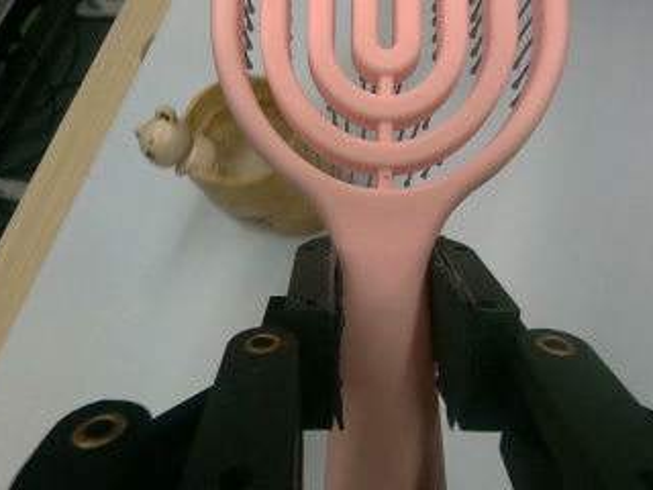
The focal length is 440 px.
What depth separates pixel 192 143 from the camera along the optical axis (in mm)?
230

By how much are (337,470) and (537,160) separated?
0.739 ft

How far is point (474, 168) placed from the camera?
8.5cm

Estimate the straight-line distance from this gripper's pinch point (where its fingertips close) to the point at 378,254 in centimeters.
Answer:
3.0

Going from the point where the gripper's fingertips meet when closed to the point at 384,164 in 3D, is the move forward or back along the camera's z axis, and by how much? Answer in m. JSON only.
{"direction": "back", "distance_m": 0.030}

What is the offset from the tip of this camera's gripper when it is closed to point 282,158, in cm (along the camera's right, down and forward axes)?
(-2.2, -2.4, -2.9)

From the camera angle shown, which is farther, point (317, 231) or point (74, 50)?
point (74, 50)

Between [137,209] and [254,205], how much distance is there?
149 mm

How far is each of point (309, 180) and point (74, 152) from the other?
0.425 meters

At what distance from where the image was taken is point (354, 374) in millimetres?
87

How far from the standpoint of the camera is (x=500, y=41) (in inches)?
3.41

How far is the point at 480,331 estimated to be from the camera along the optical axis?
2.68 inches

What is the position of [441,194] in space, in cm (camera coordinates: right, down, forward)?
(2.2, -1.0, 8.4)

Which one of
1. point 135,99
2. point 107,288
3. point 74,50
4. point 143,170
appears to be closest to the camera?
point 107,288

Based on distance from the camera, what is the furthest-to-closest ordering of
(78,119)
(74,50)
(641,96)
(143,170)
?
(74,50)
(78,119)
(143,170)
(641,96)

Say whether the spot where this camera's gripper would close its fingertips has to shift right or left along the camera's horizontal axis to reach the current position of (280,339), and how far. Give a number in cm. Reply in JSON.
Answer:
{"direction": "left", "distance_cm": 2.1}

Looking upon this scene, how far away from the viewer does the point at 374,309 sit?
0.085m

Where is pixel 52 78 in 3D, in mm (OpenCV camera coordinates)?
(-995, -604, 1635)

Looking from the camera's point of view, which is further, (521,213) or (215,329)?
(215,329)

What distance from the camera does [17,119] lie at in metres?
1.618

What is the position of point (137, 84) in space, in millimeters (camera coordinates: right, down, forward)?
(-166, -141, 396)

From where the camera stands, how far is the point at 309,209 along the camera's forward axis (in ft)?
0.855

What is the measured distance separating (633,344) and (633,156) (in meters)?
0.103

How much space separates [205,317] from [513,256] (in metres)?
0.195

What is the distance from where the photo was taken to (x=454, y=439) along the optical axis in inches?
8.73

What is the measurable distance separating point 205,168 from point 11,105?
1861mm

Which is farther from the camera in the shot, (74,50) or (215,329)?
(74,50)
